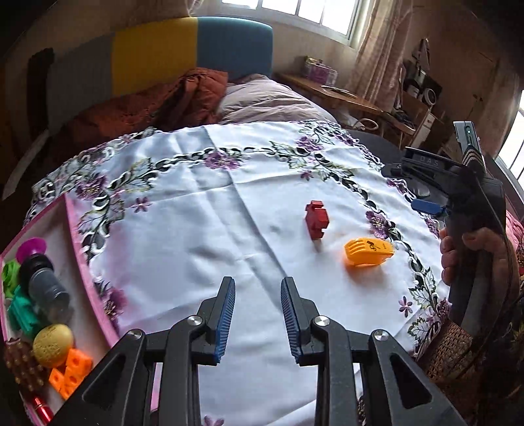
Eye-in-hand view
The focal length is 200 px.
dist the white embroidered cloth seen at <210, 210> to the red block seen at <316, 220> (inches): 5
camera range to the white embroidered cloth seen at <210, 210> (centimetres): 25
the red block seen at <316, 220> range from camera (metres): 0.24
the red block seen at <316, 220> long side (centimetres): 5
